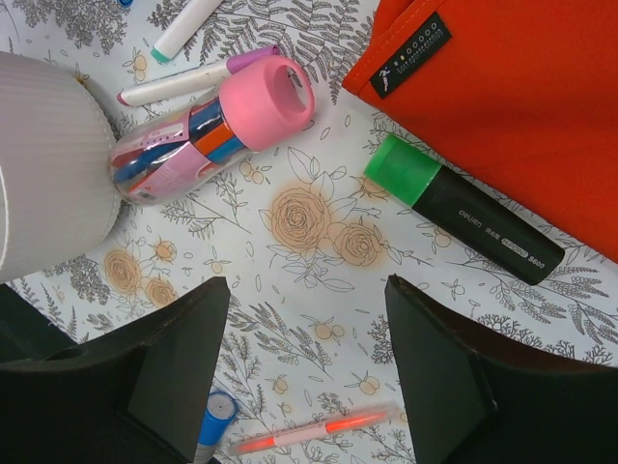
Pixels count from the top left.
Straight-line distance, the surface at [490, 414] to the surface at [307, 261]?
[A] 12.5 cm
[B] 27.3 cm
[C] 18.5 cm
C
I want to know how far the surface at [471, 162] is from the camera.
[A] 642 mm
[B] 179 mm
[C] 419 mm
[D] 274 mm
B
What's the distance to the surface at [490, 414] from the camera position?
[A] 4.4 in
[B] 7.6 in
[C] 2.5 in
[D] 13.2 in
C
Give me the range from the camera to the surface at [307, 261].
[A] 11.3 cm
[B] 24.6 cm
B
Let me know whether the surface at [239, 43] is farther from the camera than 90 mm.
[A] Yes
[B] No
A
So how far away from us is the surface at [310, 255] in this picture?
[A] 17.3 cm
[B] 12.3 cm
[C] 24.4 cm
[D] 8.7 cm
C
